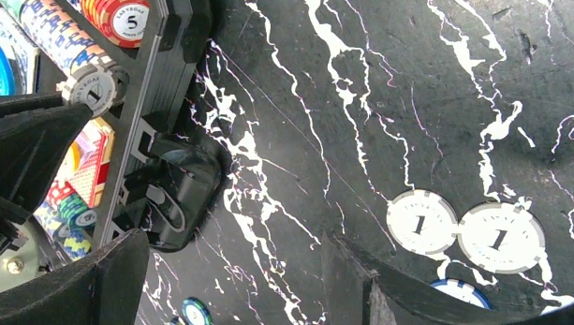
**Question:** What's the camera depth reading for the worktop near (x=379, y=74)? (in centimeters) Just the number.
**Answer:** 23.0

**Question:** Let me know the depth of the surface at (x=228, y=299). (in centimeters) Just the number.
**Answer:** 36.9

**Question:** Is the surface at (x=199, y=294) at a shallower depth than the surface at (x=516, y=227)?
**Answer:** Nope

